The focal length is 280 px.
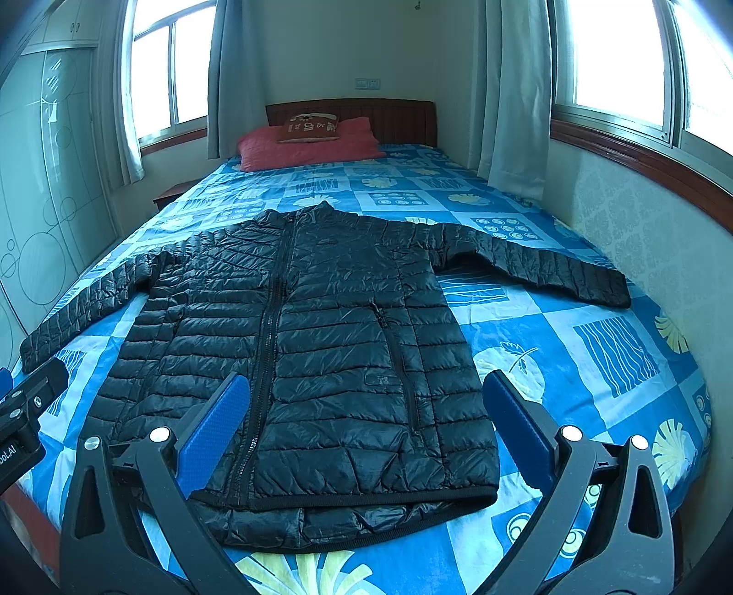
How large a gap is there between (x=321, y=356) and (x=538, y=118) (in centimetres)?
84.9

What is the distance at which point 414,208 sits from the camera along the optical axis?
2.493 feet

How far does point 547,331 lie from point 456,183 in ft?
2.70

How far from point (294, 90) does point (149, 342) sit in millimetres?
1866

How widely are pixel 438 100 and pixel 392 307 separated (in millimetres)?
1803

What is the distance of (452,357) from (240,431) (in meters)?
0.25

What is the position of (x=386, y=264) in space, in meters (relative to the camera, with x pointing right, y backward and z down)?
(0.033, -0.489, -0.056)

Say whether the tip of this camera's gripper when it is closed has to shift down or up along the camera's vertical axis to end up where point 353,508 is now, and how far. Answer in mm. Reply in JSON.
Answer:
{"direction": "down", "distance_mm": 127}

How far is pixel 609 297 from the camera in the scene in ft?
1.31

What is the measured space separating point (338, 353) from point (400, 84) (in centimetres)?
195.4

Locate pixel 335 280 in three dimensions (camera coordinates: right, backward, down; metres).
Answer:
(-0.051, -0.444, -0.026)

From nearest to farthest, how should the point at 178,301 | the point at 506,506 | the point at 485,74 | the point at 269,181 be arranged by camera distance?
the point at 506,506 < the point at 178,301 < the point at 485,74 < the point at 269,181

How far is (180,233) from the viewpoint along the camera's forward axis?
68.5 cm

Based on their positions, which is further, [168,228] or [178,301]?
[168,228]

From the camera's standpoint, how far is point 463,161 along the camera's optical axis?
52.04 inches

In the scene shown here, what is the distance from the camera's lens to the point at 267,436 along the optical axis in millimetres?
226

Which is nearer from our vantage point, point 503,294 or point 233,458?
point 233,458

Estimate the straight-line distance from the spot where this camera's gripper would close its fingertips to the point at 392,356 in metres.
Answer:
0.20

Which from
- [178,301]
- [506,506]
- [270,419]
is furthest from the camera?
[178,301]

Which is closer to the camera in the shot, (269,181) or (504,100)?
(504,100)

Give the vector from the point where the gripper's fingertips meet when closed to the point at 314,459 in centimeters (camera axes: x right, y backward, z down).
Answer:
(-4.6, -7.7, 10.0)

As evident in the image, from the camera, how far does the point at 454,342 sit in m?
0.34

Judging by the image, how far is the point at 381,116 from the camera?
160.4 centimetres

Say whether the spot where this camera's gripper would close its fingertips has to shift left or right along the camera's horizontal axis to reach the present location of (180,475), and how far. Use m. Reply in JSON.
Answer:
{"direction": "left", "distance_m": 0.054}

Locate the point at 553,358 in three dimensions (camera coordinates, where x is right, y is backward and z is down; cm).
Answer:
(25.2, -31.8, 8.3)

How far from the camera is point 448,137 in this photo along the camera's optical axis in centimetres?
149.4

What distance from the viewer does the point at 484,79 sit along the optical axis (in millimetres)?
780
